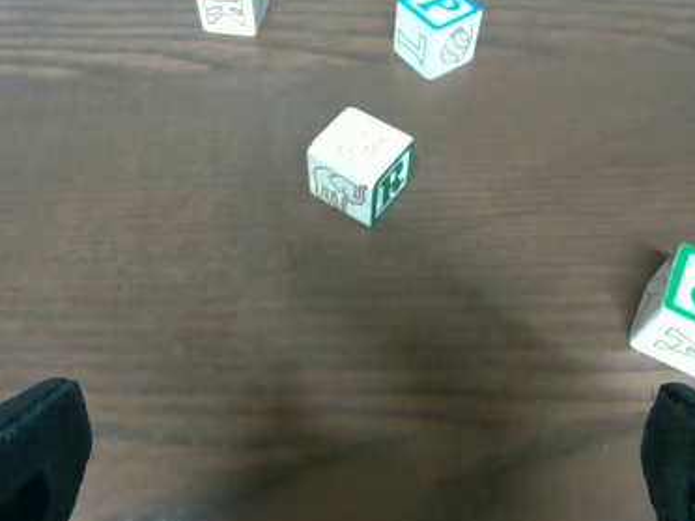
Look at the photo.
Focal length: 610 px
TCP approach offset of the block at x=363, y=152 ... 14 centimeters
